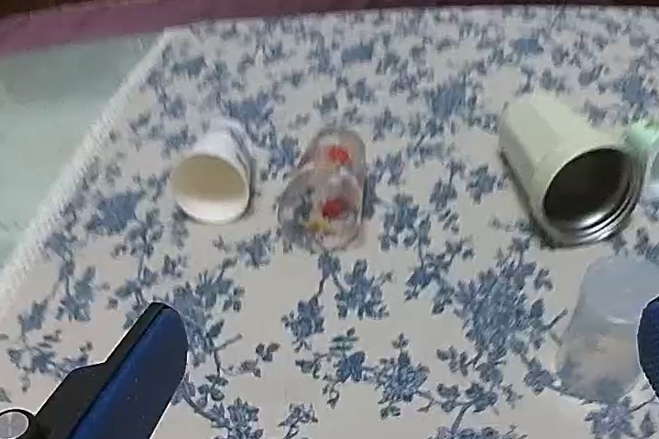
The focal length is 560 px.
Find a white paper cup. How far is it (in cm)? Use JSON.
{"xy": [214, 178], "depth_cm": 45.7}
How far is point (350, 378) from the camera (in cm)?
34.1
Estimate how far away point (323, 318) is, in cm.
38.6
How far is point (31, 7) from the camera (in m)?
1.450
